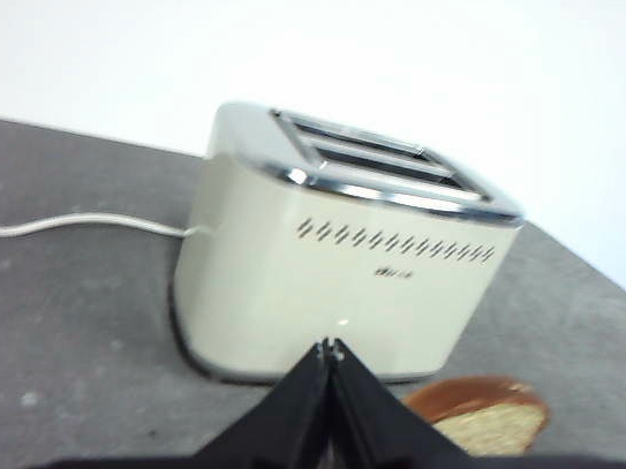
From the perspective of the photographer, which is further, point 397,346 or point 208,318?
point 397,346

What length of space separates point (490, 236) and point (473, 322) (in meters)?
0.265

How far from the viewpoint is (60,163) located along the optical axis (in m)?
0.644

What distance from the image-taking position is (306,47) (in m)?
0.789

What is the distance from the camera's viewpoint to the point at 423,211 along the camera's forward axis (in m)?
0.356

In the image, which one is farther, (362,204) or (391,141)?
(391,141)

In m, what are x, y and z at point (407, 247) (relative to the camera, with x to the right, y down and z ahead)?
(0.067, 0.009, 0.368)

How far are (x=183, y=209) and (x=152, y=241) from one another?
99 mm

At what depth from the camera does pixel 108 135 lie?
77.1 centimetres

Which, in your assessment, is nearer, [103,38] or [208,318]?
[208,318]

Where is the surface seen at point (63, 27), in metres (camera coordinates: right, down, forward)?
(-0.316, -0.264, 0.689)

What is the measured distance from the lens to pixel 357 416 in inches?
3.55

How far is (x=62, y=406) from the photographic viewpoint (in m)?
0.337

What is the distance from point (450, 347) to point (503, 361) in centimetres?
14.4

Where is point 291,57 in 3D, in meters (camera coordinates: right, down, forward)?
(-0.032, -0.264, 0.790)

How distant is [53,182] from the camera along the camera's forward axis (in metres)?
0.596

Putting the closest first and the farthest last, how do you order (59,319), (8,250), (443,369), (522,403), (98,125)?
(522,403)
(59,319)
(8,250)
(443,369)
(98,125)

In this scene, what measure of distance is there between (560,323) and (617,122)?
0.526 m

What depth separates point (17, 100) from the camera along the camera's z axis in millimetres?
714

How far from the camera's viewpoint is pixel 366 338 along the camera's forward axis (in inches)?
15.95

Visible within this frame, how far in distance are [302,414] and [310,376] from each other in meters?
0.016

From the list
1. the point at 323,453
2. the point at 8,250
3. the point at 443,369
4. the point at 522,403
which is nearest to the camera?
the point at 323,453

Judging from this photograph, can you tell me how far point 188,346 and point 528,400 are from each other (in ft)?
0.802
